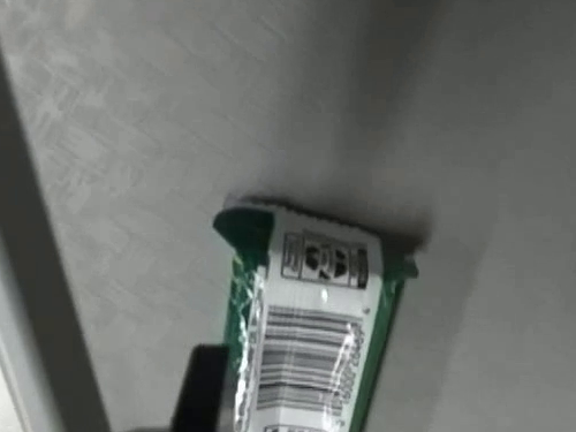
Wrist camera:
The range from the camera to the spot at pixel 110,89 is 0.216 meters.
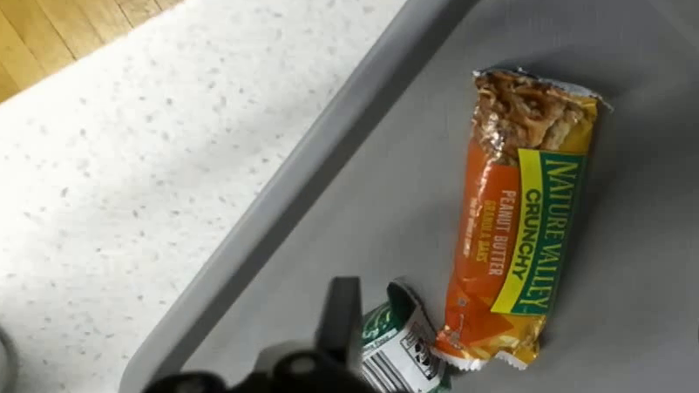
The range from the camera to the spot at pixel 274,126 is 0.260 meters.
